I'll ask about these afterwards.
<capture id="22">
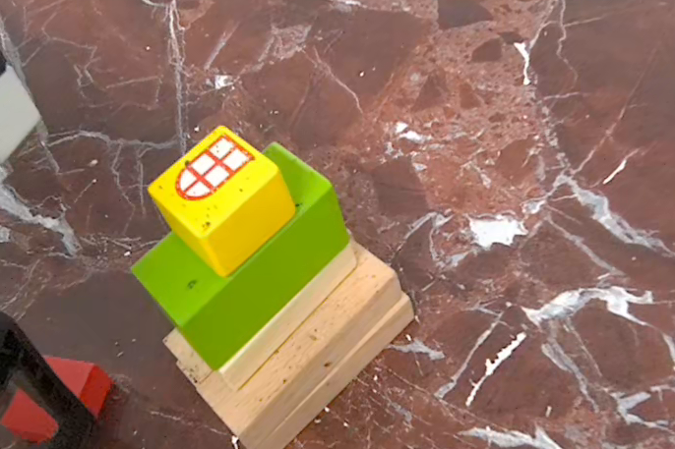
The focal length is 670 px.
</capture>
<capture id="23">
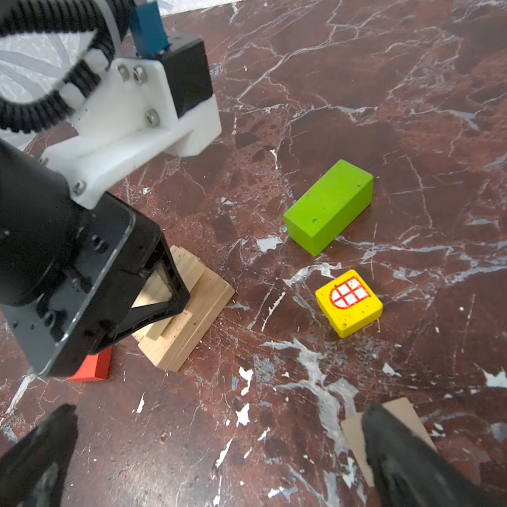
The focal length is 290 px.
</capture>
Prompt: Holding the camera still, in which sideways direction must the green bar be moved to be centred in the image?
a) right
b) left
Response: b

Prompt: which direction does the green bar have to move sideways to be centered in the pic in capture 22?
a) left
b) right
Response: b

